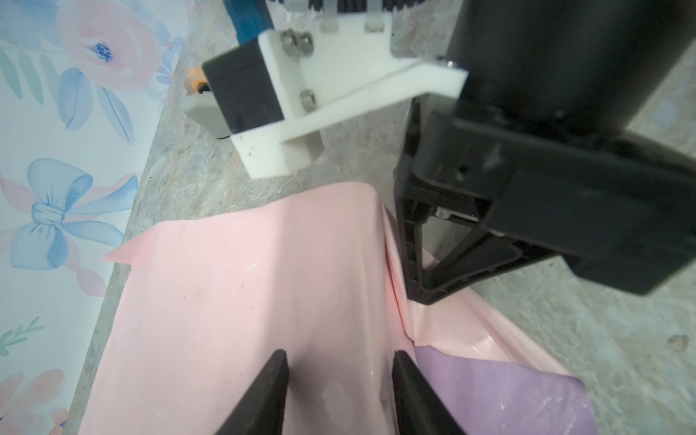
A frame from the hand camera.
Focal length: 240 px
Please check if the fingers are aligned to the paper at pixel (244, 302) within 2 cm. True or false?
False

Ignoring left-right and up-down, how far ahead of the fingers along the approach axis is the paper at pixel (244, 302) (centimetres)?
Around 2.8 cm

